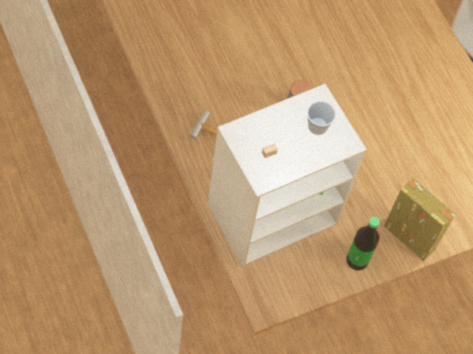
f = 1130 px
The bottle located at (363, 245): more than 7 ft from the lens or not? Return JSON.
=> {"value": true}
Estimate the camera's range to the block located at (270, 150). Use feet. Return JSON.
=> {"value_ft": 10.7}
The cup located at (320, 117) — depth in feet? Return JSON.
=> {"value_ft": 11.0}
